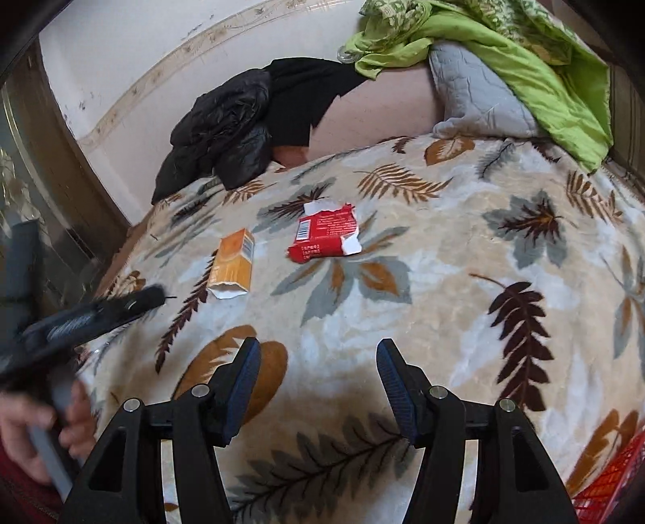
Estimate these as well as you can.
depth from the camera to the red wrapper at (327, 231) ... 290 mm.
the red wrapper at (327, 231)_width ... 78 mm.
